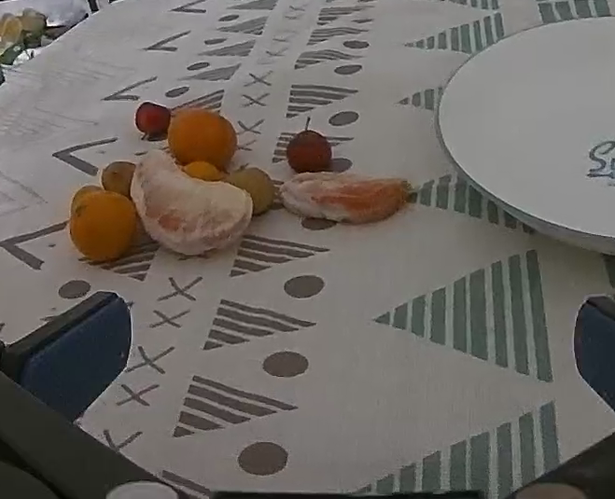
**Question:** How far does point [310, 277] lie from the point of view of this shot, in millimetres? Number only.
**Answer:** 328

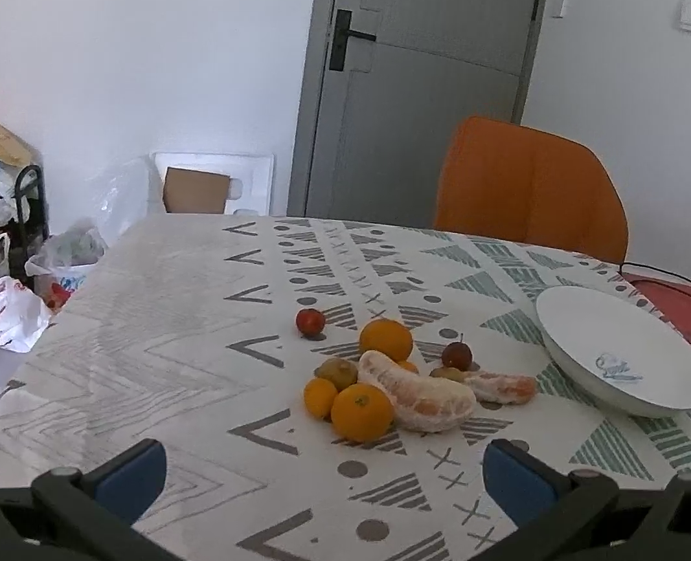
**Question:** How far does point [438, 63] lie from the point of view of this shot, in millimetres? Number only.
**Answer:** 1660

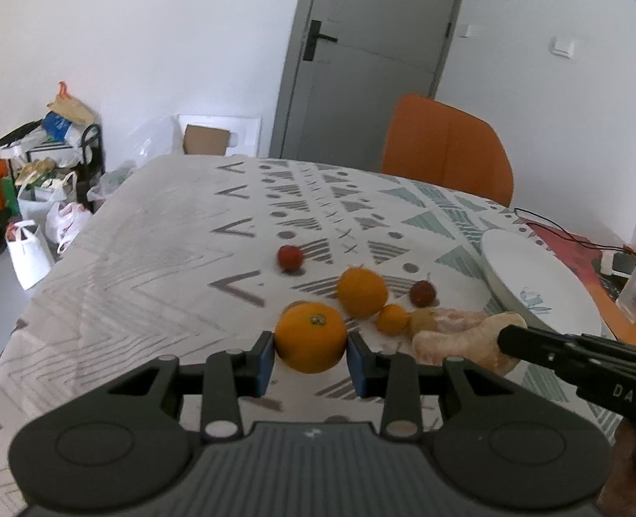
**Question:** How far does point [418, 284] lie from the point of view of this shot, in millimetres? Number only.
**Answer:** 267

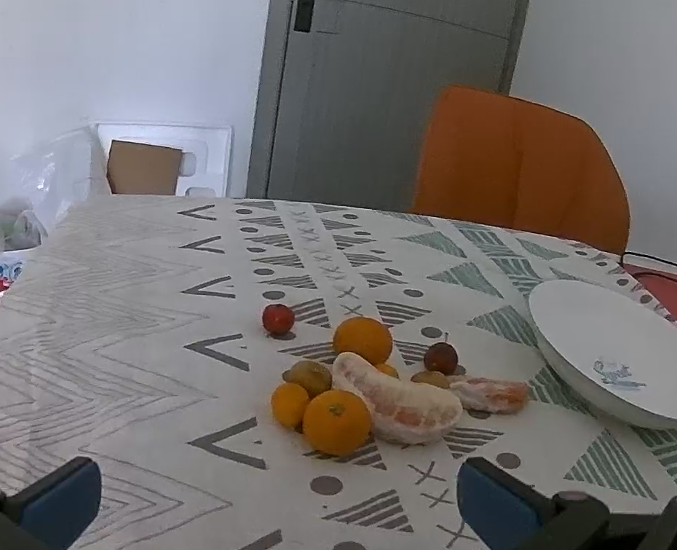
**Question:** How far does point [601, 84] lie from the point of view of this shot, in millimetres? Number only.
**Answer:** 1351

